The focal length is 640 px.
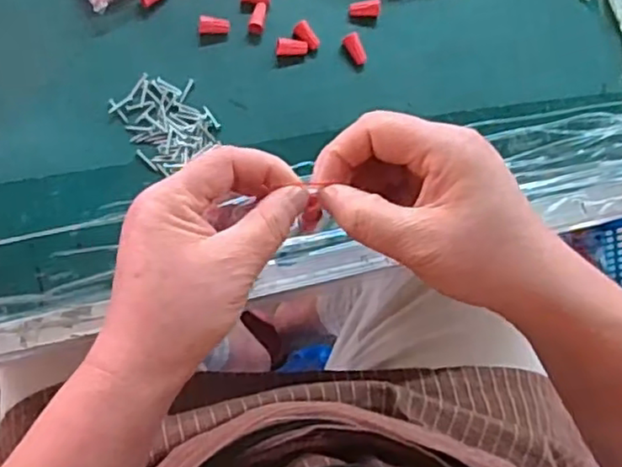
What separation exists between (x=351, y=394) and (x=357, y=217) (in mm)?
205

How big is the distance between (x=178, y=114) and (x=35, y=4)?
13.8cm

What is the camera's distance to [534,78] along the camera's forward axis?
503 mm

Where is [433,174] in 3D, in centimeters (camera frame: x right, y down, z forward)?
(5.4, -2.7, 29.8)

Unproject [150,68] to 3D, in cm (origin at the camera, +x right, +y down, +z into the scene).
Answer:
(-11.9, -12.1, 45.5)

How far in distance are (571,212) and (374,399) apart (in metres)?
0.193

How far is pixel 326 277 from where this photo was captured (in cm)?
45.6

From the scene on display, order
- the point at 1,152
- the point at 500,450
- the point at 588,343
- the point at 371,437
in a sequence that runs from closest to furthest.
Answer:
1. the point at 588,343
2. the point at 371,437
3. the point at 1,152
4. the point at 500,450

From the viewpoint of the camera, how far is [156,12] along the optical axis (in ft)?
1.524

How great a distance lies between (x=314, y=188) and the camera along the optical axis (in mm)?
319

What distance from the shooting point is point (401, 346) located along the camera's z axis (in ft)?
1.786

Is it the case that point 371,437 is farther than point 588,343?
Yes

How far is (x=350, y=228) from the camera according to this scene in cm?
30.4

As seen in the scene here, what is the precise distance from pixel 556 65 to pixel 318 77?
0.181 metres

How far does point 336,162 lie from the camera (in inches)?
12.47

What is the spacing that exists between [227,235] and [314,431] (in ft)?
0.409

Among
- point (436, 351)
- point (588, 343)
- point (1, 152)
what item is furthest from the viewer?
point (436, 351)

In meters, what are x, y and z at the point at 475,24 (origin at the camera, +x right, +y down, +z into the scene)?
(0.125, -0.161, 0.507)

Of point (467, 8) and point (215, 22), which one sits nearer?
point (215, 22)

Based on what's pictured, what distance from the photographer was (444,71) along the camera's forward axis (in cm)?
49.6

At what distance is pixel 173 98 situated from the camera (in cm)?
45.4

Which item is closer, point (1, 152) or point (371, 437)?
point (371, 437)

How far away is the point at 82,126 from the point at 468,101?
28.3 centimetres
